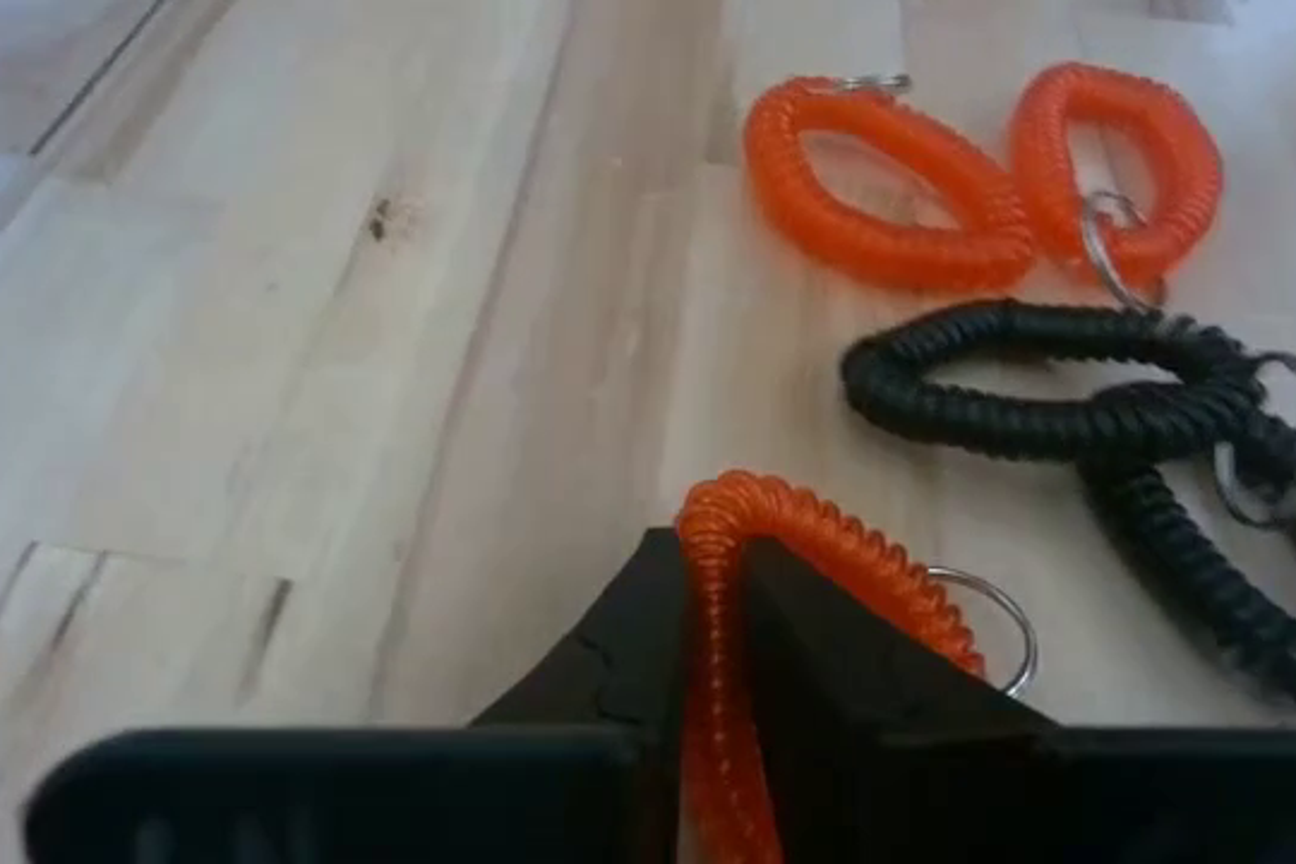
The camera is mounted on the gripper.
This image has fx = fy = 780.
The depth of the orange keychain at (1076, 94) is 17.3 centimetres.
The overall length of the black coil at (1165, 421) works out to 6.3 centimetres.
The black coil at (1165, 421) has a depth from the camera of 11.8 centimetres.
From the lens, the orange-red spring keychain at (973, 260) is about 14.4 centimetres away.
